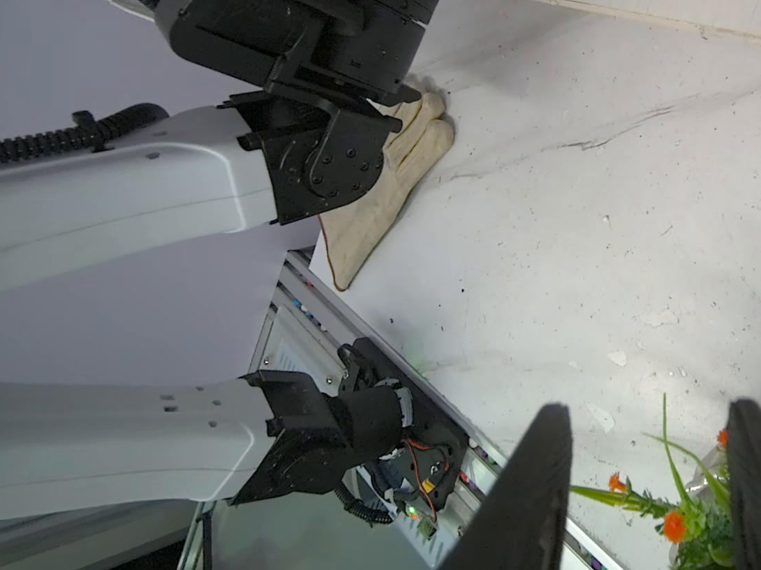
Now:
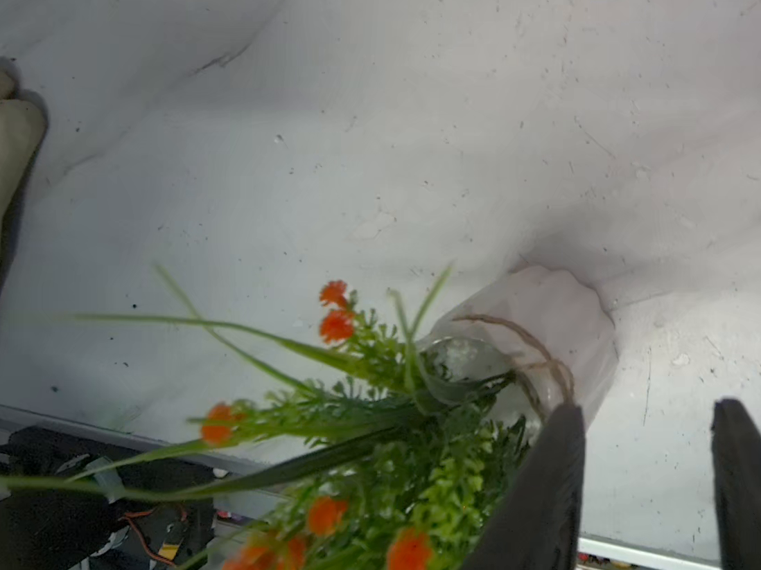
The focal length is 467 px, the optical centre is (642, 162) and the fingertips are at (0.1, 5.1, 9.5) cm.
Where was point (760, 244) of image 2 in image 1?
out of view
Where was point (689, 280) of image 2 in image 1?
out of view
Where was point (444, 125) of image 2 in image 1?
[745, 265]
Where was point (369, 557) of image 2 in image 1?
out of view
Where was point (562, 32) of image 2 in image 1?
out of view
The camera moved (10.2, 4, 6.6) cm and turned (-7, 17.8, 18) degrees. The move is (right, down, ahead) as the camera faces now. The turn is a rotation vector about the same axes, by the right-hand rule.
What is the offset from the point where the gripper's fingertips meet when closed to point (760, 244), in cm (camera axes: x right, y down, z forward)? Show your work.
Same point in image 1: out of view, so can't triangulate
Depth by eye ≈ 25.3 cm
Right of the camera ≈ 6.4 cm
Down from the camera ≈ 4.1 cm
Offset = (right, down, depth) − fingertips = (6.4, 4.1, 25.3) − (0.1, 5.1, 9.5) = (6.3, -1.0, 15.8) cm
Between the fingers? no
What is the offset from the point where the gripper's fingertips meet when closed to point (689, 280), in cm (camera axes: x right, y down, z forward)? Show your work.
Same point in image 1: out of view, so can't triangulate
Depth by eye ≈ 26.3 cm
Right of the camera ≈ 2.6 cm
Down from the camera ≈ 6.2 cm
Offset = (right, down, depth) − fingertips = (2.6, 6.2, 26.3) − (0.1, 5.1, 9.5) = (2.5, 1.1, 16.8) cm
Between the fingers? no
